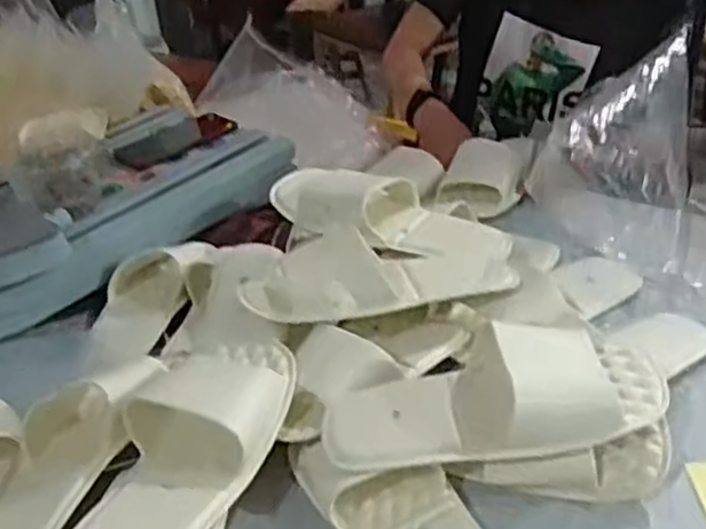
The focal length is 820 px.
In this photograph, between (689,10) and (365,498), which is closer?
(365,498)

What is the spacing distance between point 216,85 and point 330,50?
5.133ft

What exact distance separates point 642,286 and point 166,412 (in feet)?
1.71

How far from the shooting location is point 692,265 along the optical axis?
0.91 m

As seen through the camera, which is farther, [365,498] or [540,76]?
[540,76]

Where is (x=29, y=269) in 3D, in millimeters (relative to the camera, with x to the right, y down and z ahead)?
(-341, 5, 858)

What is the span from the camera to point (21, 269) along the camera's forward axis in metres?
0.85

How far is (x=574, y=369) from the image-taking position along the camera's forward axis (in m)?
0.63

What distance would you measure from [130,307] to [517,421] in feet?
1.59

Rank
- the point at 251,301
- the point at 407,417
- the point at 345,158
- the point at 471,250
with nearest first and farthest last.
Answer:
the point at 407,417 < the point at 251,301 < the point at 471,250 < the point at 345,158

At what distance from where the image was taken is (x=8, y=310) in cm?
85.2

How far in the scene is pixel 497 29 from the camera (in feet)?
4.14

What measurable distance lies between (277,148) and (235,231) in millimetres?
126

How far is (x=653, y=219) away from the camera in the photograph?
925mm

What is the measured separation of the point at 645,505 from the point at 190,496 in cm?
34.7

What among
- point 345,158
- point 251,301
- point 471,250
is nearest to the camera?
point 251,301

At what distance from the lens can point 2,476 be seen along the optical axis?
0.69m

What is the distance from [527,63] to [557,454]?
0.80m

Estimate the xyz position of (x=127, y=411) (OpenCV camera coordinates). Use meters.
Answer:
(-0.184, 0.120, 0.666)

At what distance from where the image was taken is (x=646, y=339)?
2.560 feet

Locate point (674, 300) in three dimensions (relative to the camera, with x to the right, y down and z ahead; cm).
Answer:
(33.6, 3.8, 85.4)

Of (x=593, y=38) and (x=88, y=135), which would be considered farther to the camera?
(x=593, y=38)

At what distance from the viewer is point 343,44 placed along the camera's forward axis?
2.84m
